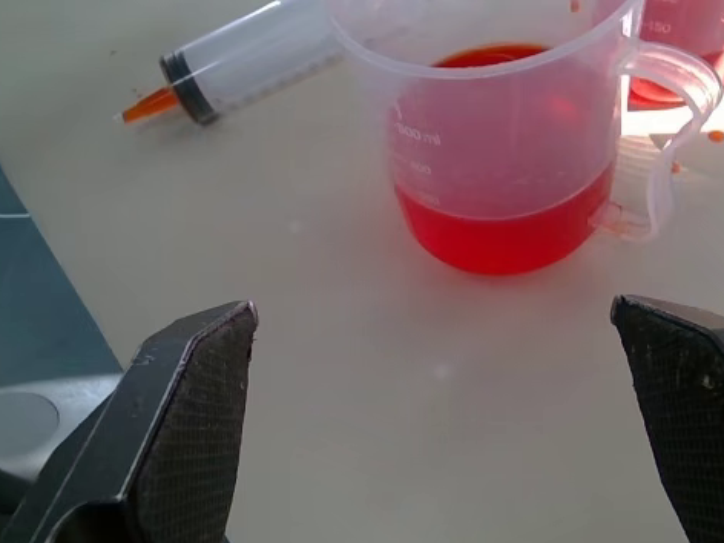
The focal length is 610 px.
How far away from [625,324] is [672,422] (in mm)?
21

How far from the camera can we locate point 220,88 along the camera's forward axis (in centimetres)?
31.8

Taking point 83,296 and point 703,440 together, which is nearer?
point 703,440

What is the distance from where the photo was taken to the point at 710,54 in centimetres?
23.5

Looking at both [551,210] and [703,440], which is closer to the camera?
[703,440]

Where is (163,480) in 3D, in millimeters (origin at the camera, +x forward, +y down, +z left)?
(62, 22, 21)

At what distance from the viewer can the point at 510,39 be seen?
0.706 feet

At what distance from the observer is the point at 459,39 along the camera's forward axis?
0.706 feet

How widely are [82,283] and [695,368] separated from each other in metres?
0.289

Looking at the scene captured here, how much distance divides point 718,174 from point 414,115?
0.144 metres

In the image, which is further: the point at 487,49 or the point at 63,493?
the point at 487,49

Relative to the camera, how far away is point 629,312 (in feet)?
0.308

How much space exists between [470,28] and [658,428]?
0.559 feet

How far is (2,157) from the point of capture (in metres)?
0.365

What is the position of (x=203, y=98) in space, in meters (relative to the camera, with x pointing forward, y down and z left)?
(0.318, -0.090, 0.083)

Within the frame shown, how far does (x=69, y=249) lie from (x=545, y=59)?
0.850 ft

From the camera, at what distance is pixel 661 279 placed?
0.700ft

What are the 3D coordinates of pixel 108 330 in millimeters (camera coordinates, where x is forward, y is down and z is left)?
(281, 28, 117)

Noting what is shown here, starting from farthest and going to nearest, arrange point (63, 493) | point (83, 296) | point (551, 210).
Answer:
point (83, 296), point (551, 210), point (63, 493)

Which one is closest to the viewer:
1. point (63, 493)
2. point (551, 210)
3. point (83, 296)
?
point (63, 493)

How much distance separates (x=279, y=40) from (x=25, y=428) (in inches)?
12.63

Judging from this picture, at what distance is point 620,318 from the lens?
0.098m

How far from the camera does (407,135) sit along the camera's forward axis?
0.180 metres
